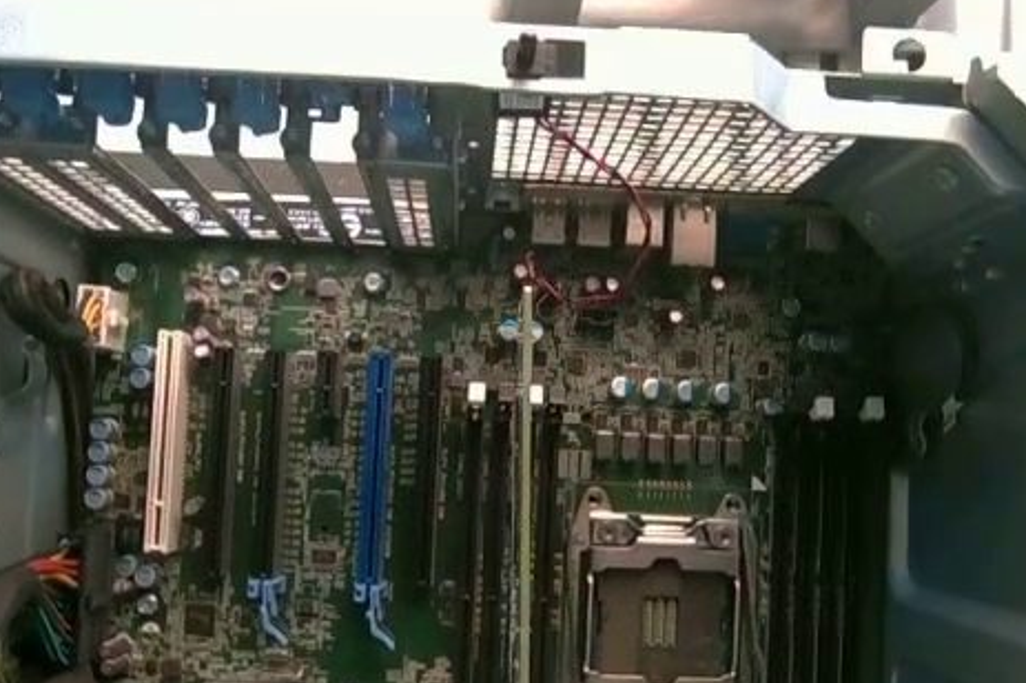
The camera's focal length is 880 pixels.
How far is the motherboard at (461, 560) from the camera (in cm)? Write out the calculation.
Actual size ≈ 29.6 cm
Edge pixels: (116, 573), (858, 547)
Apparent size = √((858 - 116)² + (573 - 547)²) = 742 px
Depth = focal length × actual size / apparent size = 880 × 29.6 / 742 = 35.1 cm
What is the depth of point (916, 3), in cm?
36.1
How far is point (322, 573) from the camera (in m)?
0.349
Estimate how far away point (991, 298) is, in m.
0.293
